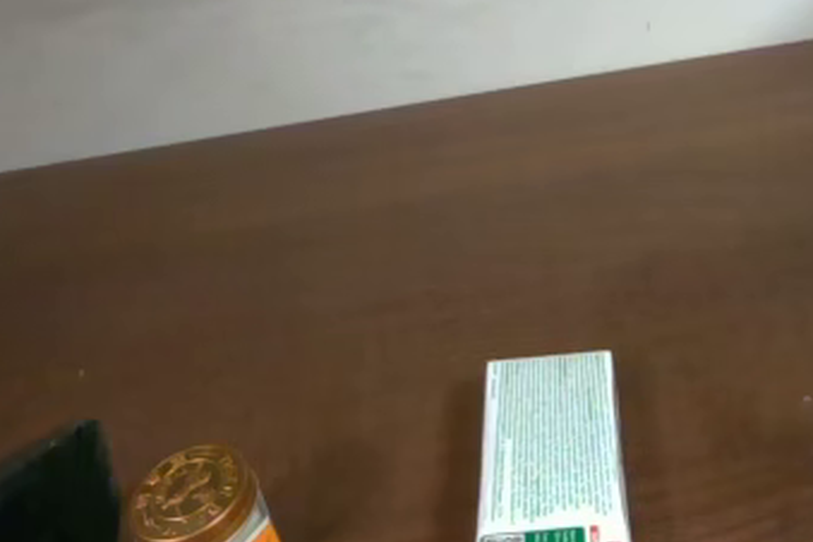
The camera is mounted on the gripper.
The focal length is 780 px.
- What is the forward (approach-axis) distance from the jaw tips to the small gold-lidded jar, in centimetres? A rough figure will do.
- about 10 cm
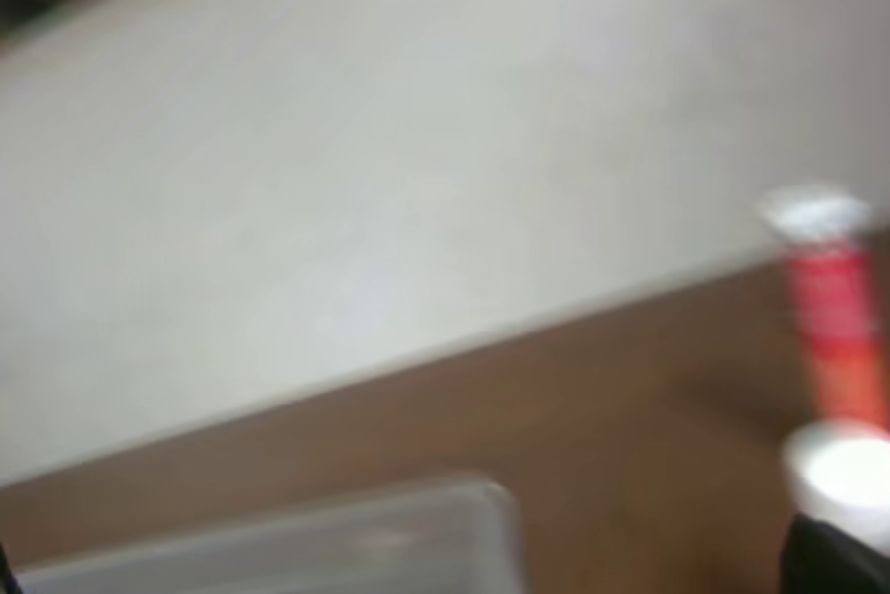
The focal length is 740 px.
- What is the forward (approach-axis) distance from the jaw tips to the white cap @ (859, 478), in centimetres? A rough figure will do.
- about 9 cm
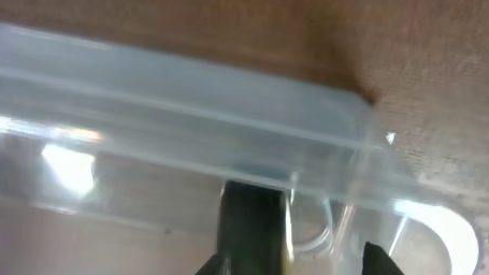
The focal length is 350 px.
- What is the forward (approach-axis) distance from the jaw tips to the container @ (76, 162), in centimetres? A rough figure will do.
- about 11 cm
